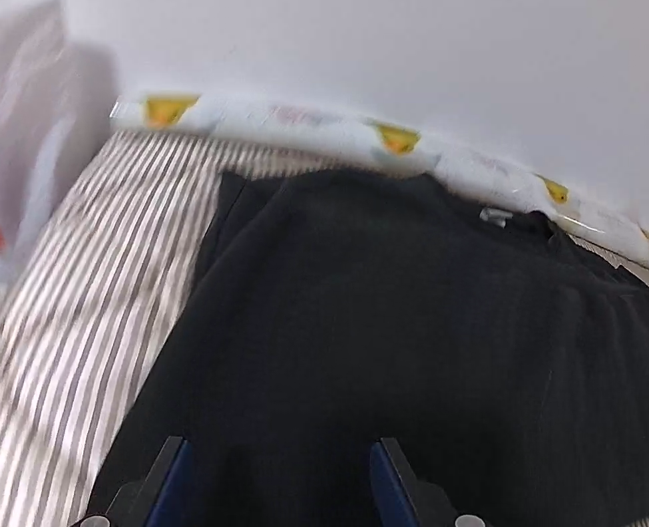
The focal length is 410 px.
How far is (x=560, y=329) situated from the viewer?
0.275 metres

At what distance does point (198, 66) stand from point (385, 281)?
32.6cm

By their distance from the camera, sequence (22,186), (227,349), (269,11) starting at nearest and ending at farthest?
1. (227,349)
2. (22,186)
3. (269,11)

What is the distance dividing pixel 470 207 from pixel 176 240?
0.295 m

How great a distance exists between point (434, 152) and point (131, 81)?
35.1 centimetres

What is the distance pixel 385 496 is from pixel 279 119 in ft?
1.260

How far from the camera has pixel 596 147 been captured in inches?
19.35

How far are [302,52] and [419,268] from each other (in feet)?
0.937

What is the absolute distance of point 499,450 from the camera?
0.187 metres

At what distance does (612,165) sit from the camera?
20.02 inches

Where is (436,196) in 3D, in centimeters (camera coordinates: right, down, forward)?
(11.2, -7.0, 40.0)

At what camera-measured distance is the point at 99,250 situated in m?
0.251

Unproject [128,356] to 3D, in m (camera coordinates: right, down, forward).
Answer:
(-0.103, 0.047, 0.195)

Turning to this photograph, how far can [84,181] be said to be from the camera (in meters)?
0.313

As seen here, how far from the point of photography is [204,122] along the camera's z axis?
39.0 centimetres

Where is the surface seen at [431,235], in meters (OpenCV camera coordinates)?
(0.084, -0.024, 0.317)

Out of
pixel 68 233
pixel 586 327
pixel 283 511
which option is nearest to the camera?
pixel 283 511

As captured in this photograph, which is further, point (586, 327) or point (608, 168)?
point (608, 168)

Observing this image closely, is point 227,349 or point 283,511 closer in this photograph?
point 283,511

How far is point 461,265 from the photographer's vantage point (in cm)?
29.4

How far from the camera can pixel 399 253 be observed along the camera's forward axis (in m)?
0.283

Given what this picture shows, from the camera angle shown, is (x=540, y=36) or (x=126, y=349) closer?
(x=126, y=349)

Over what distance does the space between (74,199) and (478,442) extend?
1.107 ft
